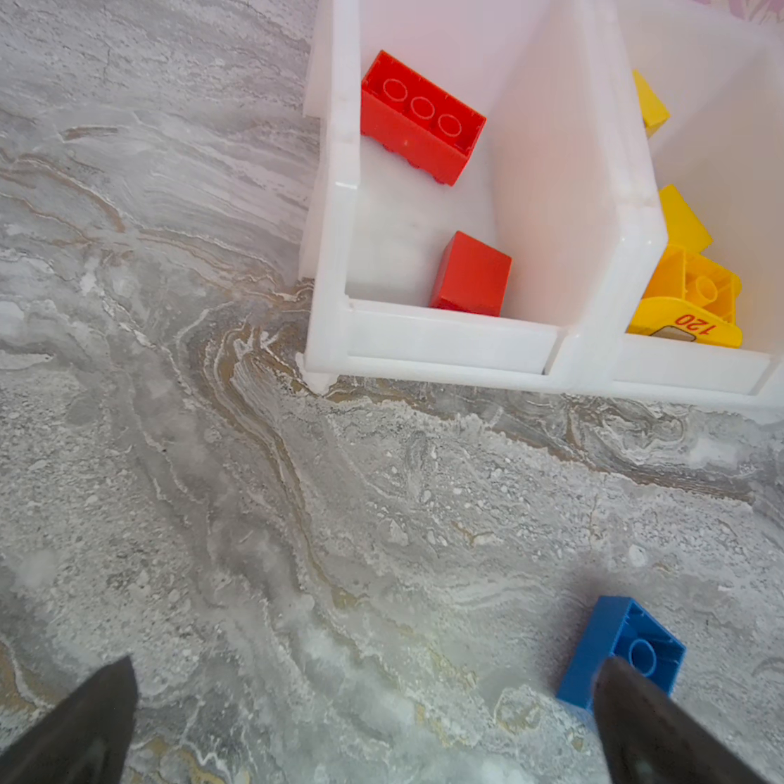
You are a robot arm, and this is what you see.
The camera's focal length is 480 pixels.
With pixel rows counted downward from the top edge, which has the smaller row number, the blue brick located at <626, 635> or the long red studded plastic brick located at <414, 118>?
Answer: the long red studded plastic brick
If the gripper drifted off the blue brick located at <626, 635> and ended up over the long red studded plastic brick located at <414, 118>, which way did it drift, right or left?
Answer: left
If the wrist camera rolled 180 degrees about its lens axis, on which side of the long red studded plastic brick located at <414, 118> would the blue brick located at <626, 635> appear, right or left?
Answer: left
